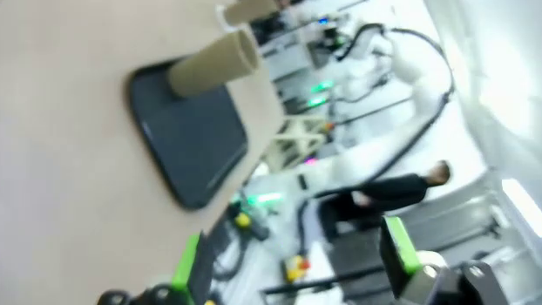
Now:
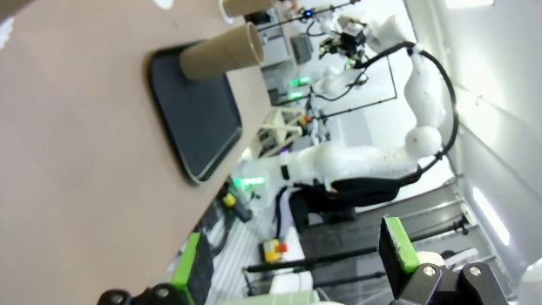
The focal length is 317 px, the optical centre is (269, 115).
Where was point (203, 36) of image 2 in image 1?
[198, 48]
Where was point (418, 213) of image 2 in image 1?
[452, 210]
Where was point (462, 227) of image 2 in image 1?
[494, 234]
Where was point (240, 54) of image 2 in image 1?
[229, 63]
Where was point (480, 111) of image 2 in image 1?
[507, 100]
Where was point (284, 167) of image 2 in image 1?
[301, 179]
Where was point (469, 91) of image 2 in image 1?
[494, 80]
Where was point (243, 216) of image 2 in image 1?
[259, 235]
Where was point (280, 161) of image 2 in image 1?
[297, 173]
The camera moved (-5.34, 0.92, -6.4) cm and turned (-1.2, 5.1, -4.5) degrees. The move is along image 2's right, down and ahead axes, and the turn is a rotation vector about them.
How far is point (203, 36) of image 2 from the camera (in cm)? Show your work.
Match in image 1: (198, 48)
Lens distortion: small
With the camera's turn undone = (198, 48) rotated by (1.2, -5.1, 4.5) degrees = (173, 33)
Shift in x = 173 - 203 = -30 px
Pixels from centre = 173 - 269 = -96 px
Depth = (focal length · move right - pixels from centre · move ahead) / shift = (317 · (-5.34) - (-96) · (-6.4)) / (-30) = (-1692.78 - 614.4) / (-30) = -2307.18 / (-30) = 76.9 cm
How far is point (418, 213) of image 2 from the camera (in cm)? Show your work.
Match in image 1: (452, 210)
Lens distortion: too large to triangulate
Estimated depth ≈ 410.3 cm
